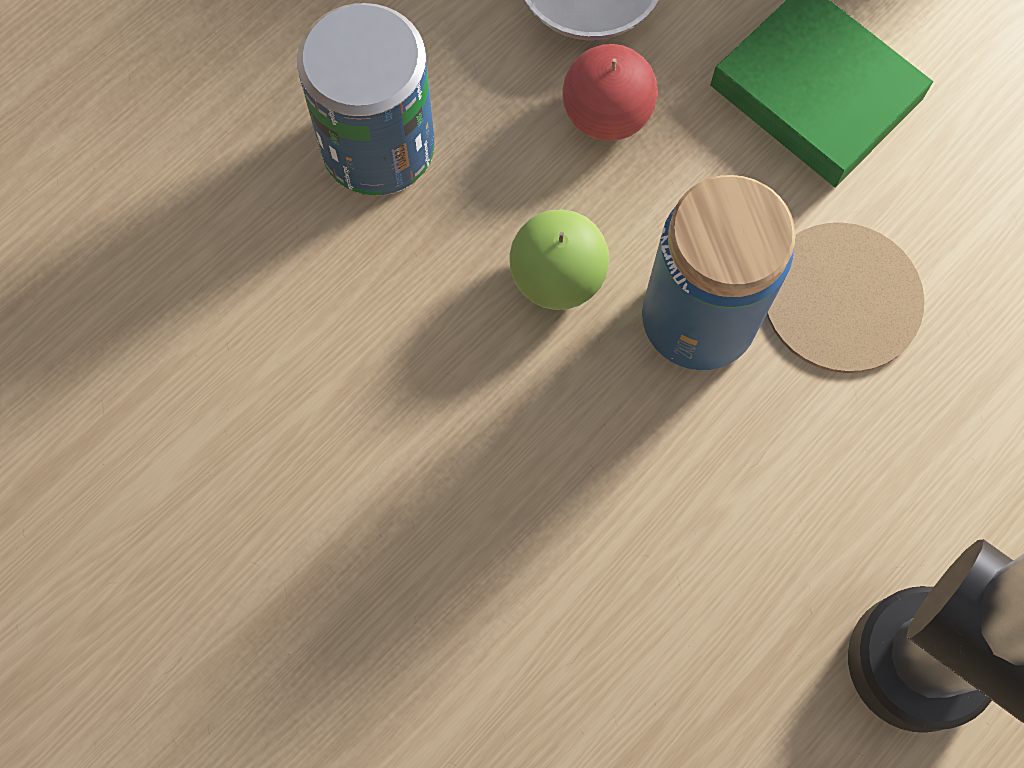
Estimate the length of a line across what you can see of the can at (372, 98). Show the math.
Actual span ≈ 7.1 cm
Edges: (310, 114), (428, 84)
Span in the image = √((428 − 310)² + (114 − 84)²) = 122 px
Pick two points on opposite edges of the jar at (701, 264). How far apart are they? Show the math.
Actual span ≈ 6.9 cm
Edges: (659, 242), (772, 301)
Span in the image = √((772 − 659)² + (301 − 242)²) = 127 px
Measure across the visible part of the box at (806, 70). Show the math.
Actual span ≈ 11.0 cm
Edges: (755, 29), (885, 135)
Span in the image = √((885 − 755)² + (135 − 29)²) = 168 px
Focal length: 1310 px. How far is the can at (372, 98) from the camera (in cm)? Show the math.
Depth = focal length × actual span ÷ span in the image = 1310 × 7.1 ÷ 122 = 76.2 cm
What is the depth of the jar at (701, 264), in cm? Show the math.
Depth = focal length × actual span ÷ span in the image = 1310 × 6.9 ÷ 127 = 71.2 cm
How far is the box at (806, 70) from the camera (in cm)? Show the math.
Depth = focal length × actual span ÷ span in the image = 1310 × 11.0 ÷ 168 = 85.8 cm
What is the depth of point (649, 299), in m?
0.773
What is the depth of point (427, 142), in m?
0.819
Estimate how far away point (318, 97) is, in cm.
74.3
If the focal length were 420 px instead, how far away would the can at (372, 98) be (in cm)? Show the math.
Depth = focal length × actual span ÷ span in the image = 420 × 7.1 ÷ 122 = 24.4 cm
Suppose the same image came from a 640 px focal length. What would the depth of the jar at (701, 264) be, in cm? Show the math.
Depth = focal length × actual span ÷ span in the image = 640 × 6.9 ÷ 127 = 34.8 cm
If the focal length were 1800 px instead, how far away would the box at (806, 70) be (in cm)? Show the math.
Depth = focal length × actual span ÷ span in the image = 1800 × 11.0 ÷ 168 = 117.9 cm
